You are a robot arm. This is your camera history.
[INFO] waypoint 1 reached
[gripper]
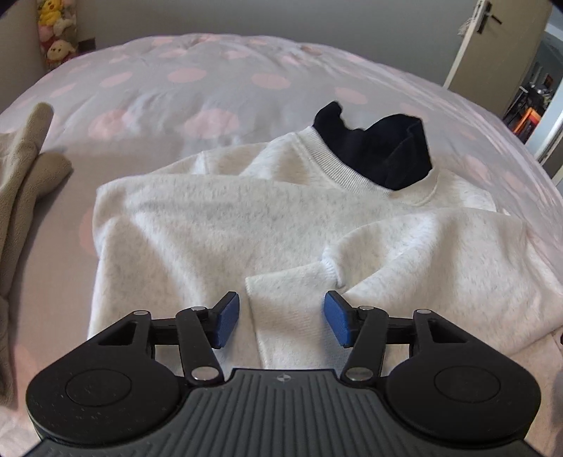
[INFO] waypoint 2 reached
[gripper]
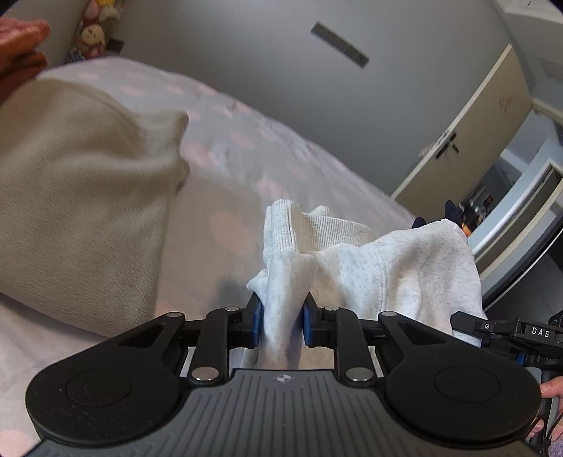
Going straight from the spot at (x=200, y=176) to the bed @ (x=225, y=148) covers 154 millimeters.
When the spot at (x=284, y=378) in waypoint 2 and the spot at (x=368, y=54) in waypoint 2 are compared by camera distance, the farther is the spot at (x=368, y=54) in waypoint 2.
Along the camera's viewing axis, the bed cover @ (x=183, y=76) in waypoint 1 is 391 millimeters out.
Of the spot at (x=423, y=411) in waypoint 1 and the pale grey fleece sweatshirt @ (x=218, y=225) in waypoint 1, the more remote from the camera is the pale grey fleece sweatshirt @ (x=218, y=225) in waypoint 1.
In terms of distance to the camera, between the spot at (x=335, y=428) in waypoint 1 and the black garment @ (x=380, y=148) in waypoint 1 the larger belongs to the black garment @ (x=380, y=148) in waypoint 1.
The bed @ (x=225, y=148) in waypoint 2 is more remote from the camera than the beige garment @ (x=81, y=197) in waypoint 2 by 360 millimeters.
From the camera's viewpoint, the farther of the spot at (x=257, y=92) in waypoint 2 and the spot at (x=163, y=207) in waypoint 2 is the spot at (x=257, y=92) in waypoint 2.
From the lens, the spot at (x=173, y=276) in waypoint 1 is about 164 millimeters away.
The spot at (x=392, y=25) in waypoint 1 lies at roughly 1067 millimeters from the camera.
